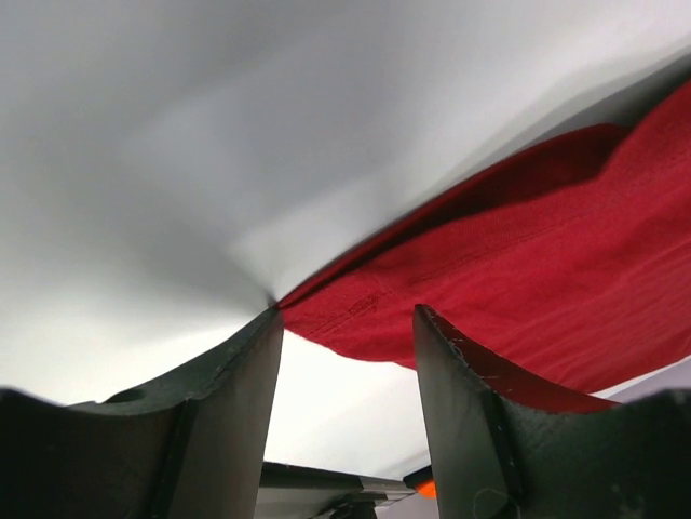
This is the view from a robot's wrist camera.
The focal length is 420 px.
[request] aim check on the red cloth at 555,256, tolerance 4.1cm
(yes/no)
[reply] no
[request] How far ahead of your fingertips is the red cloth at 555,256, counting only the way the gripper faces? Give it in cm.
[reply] Estimated 3.9cm.
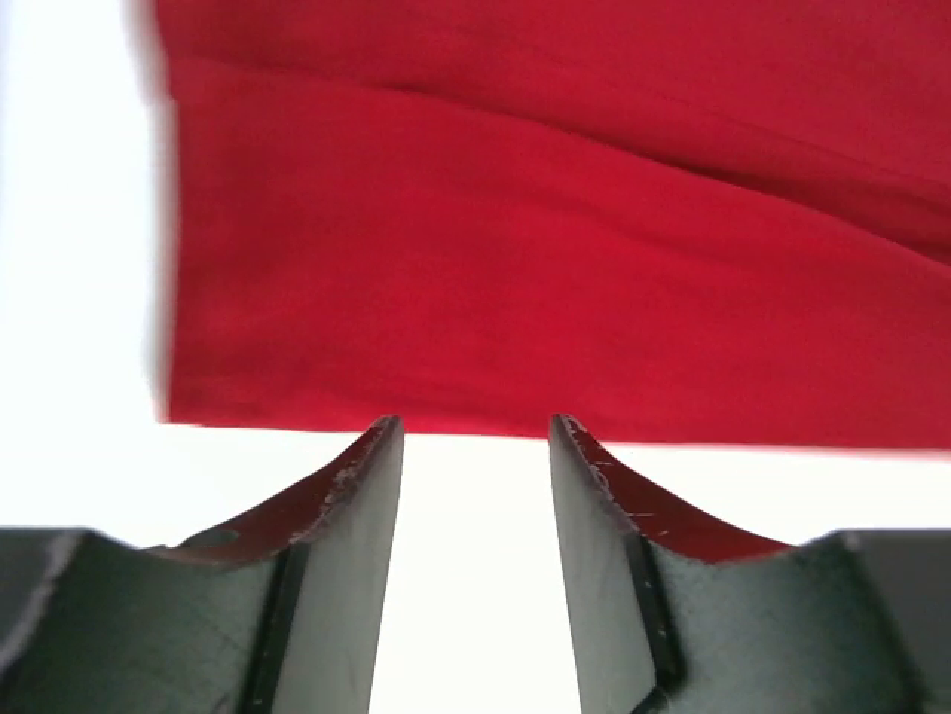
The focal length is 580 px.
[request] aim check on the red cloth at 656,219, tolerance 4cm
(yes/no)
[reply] no
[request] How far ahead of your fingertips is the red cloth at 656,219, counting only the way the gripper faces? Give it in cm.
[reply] Estimated 12.4cm.
